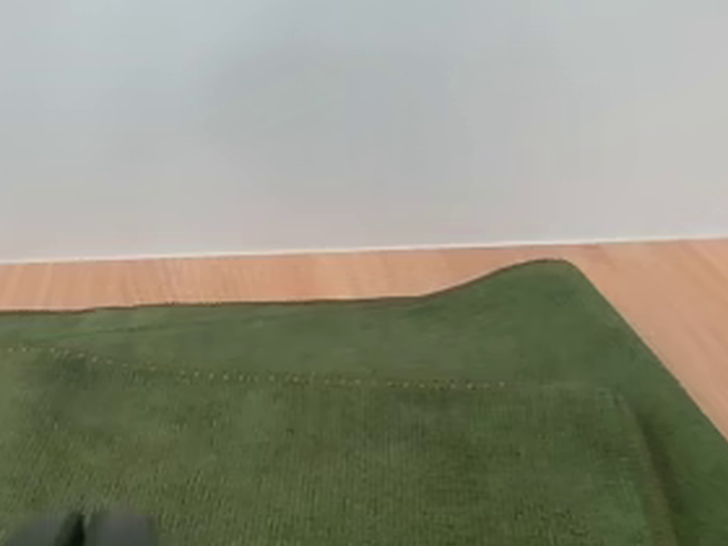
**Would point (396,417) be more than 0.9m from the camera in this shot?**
No

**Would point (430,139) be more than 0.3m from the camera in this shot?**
Yes

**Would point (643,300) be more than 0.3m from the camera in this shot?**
Yes

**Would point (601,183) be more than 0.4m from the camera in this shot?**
Yes

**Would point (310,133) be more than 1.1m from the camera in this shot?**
No

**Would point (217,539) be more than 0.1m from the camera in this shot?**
Yes

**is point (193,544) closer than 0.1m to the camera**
No

